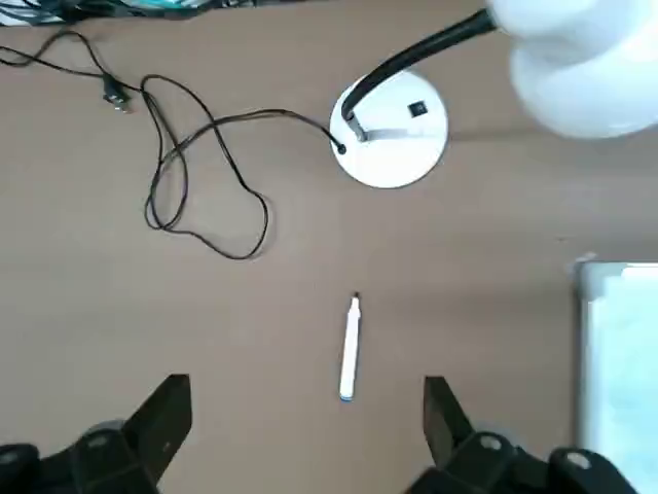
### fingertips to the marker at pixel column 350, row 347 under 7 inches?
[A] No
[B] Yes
[A]

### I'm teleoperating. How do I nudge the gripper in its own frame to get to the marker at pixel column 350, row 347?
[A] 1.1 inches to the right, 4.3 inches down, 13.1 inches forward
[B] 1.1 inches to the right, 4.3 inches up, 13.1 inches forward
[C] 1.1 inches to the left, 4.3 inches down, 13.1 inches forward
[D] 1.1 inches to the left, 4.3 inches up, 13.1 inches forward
[A]

